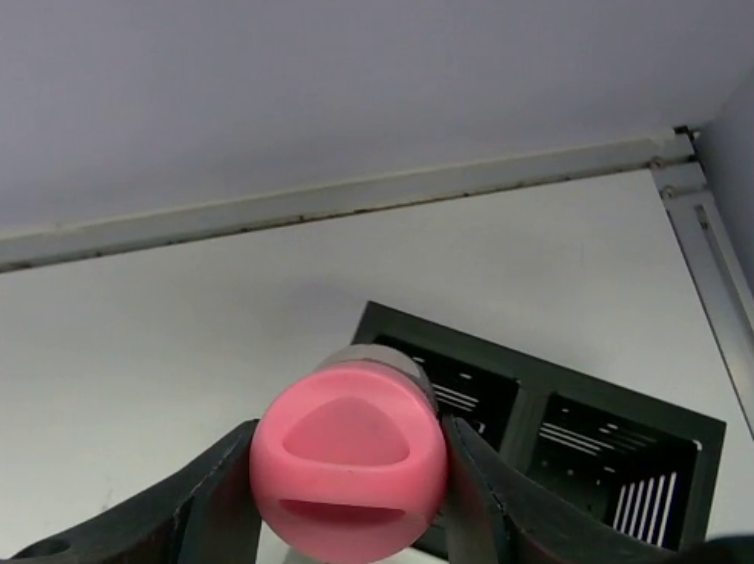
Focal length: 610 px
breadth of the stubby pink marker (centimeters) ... 4
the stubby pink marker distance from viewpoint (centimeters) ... 13
